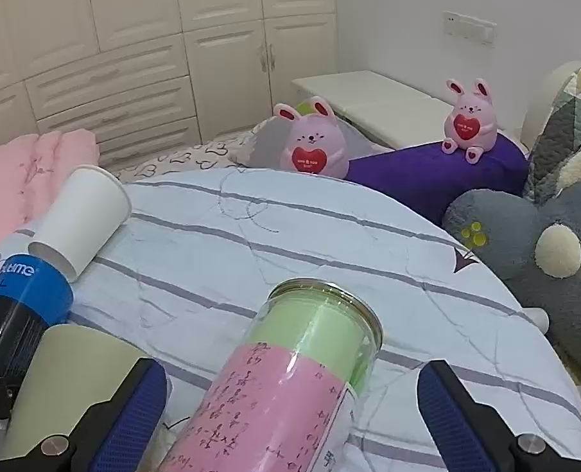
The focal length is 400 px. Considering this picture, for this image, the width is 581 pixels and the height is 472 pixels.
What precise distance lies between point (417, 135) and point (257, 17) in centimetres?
111.2

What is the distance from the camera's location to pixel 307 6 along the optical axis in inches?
69.10

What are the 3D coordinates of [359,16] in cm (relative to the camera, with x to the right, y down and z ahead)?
(32.0, -103.8, 164.5)

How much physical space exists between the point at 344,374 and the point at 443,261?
16.3 centimetres

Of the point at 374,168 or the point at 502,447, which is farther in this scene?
the point at 374,168

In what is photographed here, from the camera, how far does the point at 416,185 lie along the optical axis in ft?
2.279

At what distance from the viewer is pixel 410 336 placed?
235 millimetres

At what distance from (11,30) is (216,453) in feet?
6.423

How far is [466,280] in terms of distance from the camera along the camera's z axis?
0.888 feet

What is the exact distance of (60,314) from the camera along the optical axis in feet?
0.799

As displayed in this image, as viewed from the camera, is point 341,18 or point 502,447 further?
point 341,18

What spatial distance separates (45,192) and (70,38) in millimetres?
981

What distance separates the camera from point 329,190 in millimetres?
380

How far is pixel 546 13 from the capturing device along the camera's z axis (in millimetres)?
772

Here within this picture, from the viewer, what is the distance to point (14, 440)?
0.432 feet

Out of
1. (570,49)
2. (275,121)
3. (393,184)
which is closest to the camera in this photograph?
(393,184)

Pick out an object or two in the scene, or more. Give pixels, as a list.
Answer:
- tall clear jar (271,427)

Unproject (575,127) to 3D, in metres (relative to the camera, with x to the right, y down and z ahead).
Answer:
(0.586, -0.236, 0.643)
